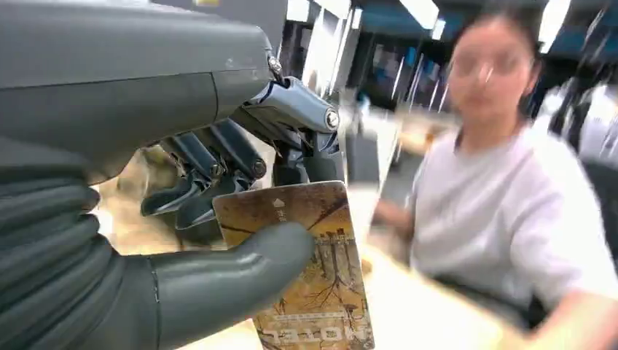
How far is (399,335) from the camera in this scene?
344mm

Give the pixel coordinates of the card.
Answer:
[309,270]

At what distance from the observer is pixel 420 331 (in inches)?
13.95
